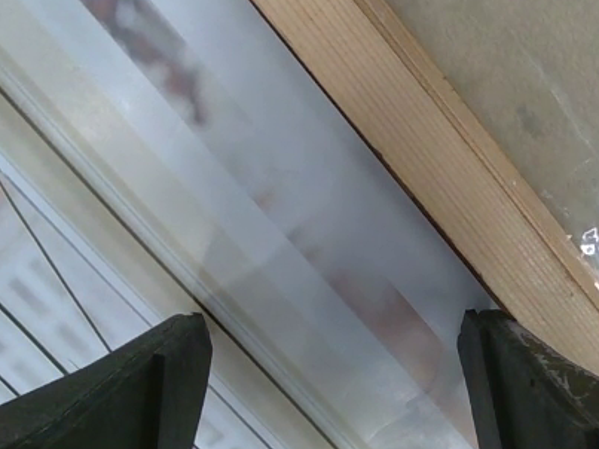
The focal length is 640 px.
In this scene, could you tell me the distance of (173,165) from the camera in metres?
0.14

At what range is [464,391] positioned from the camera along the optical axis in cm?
14.5

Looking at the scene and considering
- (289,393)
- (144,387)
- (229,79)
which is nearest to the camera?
(144,387)

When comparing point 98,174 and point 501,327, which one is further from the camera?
point 98,174

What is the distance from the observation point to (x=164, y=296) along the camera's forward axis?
155 millimetres

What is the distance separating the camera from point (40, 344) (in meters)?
0.17

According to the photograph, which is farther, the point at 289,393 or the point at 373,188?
the point at 289,393

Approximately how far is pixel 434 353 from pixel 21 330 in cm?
10.2

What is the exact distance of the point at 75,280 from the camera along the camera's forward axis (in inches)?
6.23

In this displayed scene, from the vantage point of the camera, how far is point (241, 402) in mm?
162

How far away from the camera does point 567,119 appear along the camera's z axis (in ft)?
0.44

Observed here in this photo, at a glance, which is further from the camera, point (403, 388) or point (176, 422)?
point (403, 388)

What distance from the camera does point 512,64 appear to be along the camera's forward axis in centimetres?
13.3

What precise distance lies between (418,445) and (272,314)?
48 millimetres

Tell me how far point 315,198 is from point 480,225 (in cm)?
3.5

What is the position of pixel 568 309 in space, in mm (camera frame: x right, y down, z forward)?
(60, 19, 136)

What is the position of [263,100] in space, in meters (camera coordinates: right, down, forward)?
(-0.007, -0.025, 0.133)

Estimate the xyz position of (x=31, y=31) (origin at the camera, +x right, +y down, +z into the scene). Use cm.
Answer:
(-5.6, -4.1, 14.1)

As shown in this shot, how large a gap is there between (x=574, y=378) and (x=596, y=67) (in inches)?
2.78

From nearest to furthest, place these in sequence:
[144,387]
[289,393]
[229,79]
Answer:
1. [144,387]
2. [229,79]
3. [289,393]

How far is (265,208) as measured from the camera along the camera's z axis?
14.1 cm

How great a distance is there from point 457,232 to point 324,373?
4.8cm
